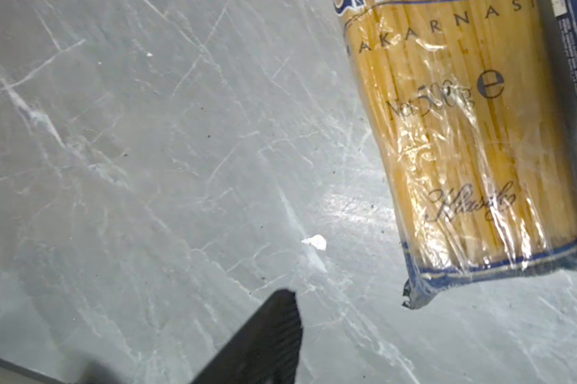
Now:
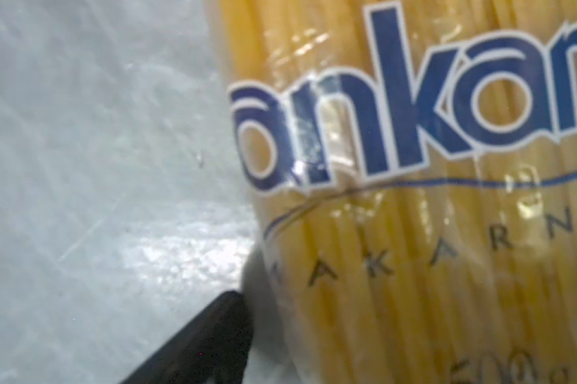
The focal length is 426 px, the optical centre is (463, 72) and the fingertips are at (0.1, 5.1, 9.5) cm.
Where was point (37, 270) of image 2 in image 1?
[264, 82]
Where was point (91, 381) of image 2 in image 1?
[287, 138]
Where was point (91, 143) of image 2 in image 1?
[282, 21]
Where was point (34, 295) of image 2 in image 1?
[263, 95]
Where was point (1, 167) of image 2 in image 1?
[250, 35]
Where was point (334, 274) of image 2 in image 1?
[368, 47]
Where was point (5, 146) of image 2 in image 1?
[250, 25]
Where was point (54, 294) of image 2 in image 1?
[271, 94]
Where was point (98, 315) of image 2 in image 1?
[289, 105]
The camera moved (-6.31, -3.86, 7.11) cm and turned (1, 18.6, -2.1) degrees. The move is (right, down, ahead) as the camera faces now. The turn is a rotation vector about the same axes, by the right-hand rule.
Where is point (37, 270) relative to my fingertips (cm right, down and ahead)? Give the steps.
In image 1: (264, 82)
Lens distortion: small
With the camera's turn undone = (264, 82) rotated by (-1, -18.6, 2.1) degrees = (56, 81)
Parallax in y = 81 - 270 = -189 px
Pixels from centre = 81 - 72 = 9 px
Depth = (focal length × move down - pixels from centre × move ahead) / parallax = (426 × (-3.86) - 9 × 7.11) / (-189) = (-1644.36 - 63.99) / (-189) = -1708.35 / (-189) = 9.0 cm
Right of the camera ≈ -9.0 cm
Down from the camera ≈ 3.9 cm
Offset = (right, down, depth) - fingertips = (-9.0, 3.9, 9.0) - (0.1, 5.1, 9.5) = (-9.1, -1.2, -0.5) cm
Would closing now pinch that exact spot? no
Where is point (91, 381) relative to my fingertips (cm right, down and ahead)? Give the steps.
In image 1: (287, 138)
Lens distortion: small
With the camera's turn undone = (287, 138) rotated by (-1, -18.6, 2.1) degrees = (88, 151)
Parallax in y = 151 - 381 = -230 px
Pixels from centre = 151 - 72 = 79 px
Depth = (focal length × move down - pixels from centre × move ahead) / parallax = (426 × (-3.86) - 79 × 7.11) / (-230) = (-1644.36 - 561.69) / (-230) = -2206.05 / (-230) = 9.6 cm
Right of the camera ≈ -8.4 cm
Down from the camera ≈ 6.5 cm
Offset = (right, down, depth) - fingertips = (-8.4, 6.5, 9.6) - (0.1, 5.1, 9.5) = (-8.5, 1.4, 0.1) cm
Would closing now pinch that exact spot? no
